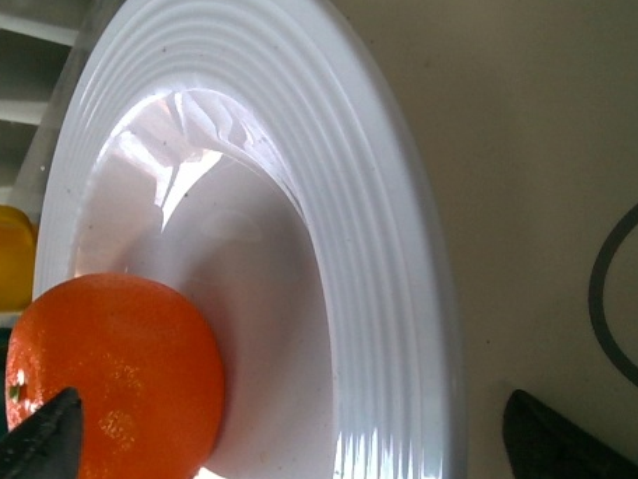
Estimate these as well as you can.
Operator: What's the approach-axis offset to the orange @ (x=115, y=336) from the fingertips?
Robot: 4.5 cm
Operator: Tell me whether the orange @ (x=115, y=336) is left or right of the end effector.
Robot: Left
